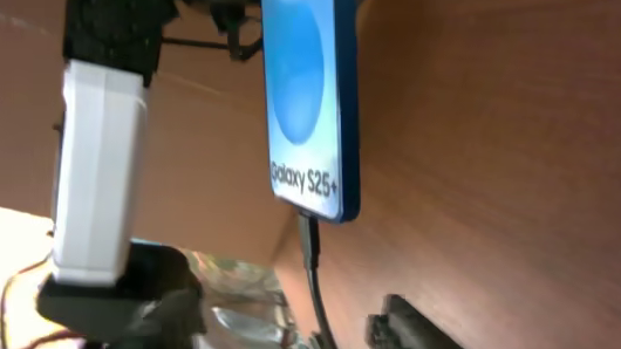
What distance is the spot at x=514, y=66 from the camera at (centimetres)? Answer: 47.3
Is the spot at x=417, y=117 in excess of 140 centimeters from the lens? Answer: No
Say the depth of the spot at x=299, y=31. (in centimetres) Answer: 14.3
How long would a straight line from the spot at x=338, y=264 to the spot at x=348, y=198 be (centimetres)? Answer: 60.7
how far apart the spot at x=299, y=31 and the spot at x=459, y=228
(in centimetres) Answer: 40.5
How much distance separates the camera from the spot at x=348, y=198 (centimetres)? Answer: 12.8
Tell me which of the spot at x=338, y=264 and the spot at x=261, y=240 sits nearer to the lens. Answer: spot at x=338, y=264
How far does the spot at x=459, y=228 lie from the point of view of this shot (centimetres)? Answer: 48.0
